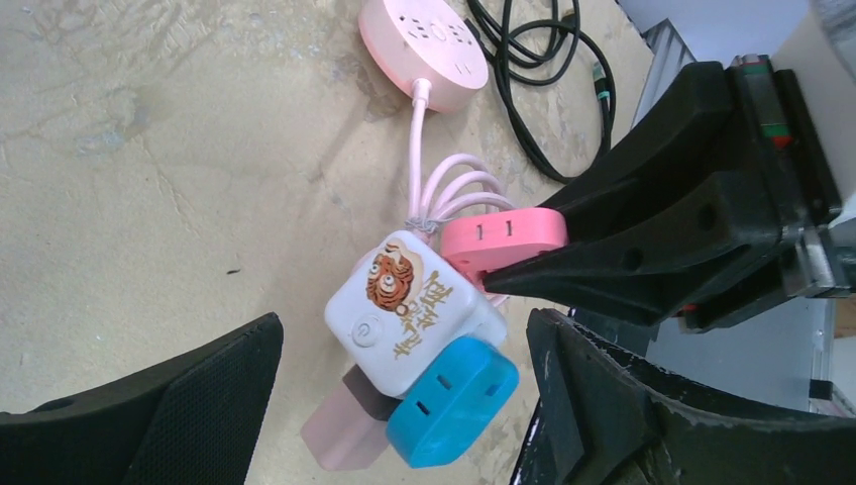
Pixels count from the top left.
Q: If the blue plug were picked up and set down right beside the pink plug adapter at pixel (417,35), would it have moved mostly toward the camera or away from the camera?
1) away from the camera
2) toward the camera
A: 1)
Q: Were the photo printed and hung upside down on a wall, which of the pink plug adapter or the blue plug would be seen nearer the ceiling?
1) the blue plug
2) the pink plug adapter
A: 1)
